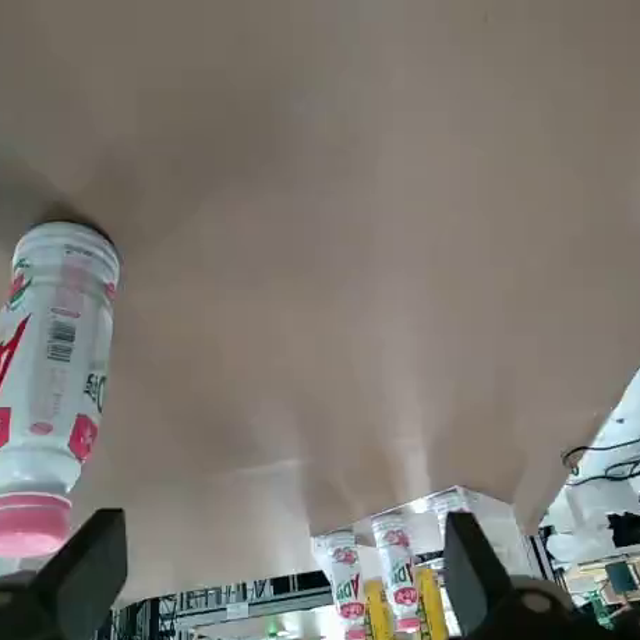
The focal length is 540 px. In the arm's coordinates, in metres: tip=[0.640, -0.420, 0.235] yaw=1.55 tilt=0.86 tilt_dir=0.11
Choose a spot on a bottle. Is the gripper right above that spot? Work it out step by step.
Bottle: at (49, 375)
Where the gripper would land: (238, 72)
Gap right in the image ≈ -0.123 m
Gap up in the image ≈ -0.094 m
Image right, in the arm's axes = (cos(yaw), sin(yaw)) = (cos(1.55), sin(1.55)) = (0.021, 1.000)
Image up, in the arm's axes = (-sin(yaw), cos(yaw)) = (-1.000, 0.021)
Move = gap right × image right + gap up × image up = -0.123 × (0.021, 1.000) + (-0.094) × (-1.000, 0.021) = (0.091, -0.125) m
New position = tip + move = (0.640, -0.420) + (0.091, -0.125) = (0.731, -0.545) m
Distance to move = √(0.091² + (-0.125)²) = 0.155 m
Lined up (within 0.02 m)? 0.155 ≥ 0.02, so no
